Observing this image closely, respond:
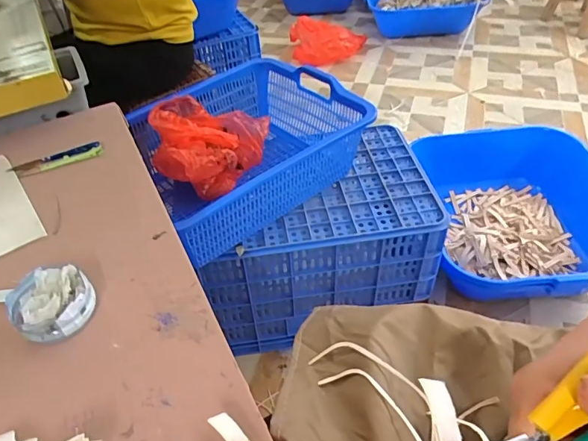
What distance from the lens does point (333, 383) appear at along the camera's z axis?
0.448 meters

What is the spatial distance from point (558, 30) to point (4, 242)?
2720 mm

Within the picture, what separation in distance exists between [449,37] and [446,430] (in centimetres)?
250.2

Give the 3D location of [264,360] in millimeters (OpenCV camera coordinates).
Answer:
(-77, 359, 1134)

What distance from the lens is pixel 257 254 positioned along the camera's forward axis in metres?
0.907

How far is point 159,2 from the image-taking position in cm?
94.7

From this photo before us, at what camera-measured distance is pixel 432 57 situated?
2274 mm

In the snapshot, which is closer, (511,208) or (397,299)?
(397,299)

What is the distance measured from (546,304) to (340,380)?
973mm

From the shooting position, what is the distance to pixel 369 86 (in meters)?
2.066

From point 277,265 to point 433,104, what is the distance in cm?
131.3

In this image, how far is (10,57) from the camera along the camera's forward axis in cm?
60.8

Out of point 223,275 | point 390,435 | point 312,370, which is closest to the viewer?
point 390,435

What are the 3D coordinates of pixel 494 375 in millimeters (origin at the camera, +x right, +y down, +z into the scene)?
(189, 147, 431)

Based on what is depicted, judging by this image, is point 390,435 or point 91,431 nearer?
point 91,431

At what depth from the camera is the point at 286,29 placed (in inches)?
103.38

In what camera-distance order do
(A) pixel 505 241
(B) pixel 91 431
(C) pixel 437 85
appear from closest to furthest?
(B) pixel 91 431, (A) pixel 505 241, (C) pixel 437 85

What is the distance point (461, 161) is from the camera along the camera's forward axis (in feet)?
4.782

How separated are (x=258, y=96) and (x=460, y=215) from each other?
737mm

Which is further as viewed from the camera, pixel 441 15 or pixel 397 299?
pixel 441 15

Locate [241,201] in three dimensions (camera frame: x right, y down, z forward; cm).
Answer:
(-9.7, -3.4, 81.5)

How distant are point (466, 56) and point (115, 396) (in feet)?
7.627

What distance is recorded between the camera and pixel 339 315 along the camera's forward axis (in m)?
0.535
